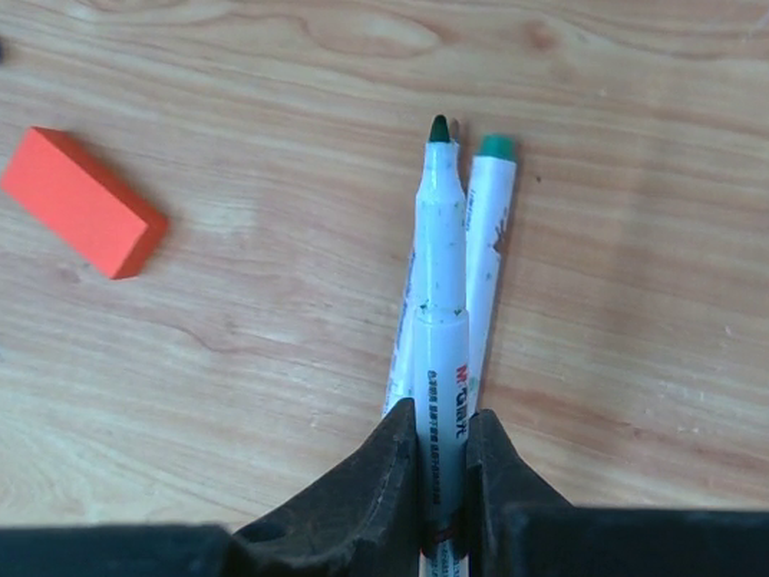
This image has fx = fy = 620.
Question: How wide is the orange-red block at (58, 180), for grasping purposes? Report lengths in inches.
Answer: 1.1 inches

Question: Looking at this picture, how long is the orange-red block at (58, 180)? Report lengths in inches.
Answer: 2.1 inches

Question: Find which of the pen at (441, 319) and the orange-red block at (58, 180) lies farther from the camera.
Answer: The orange-red block

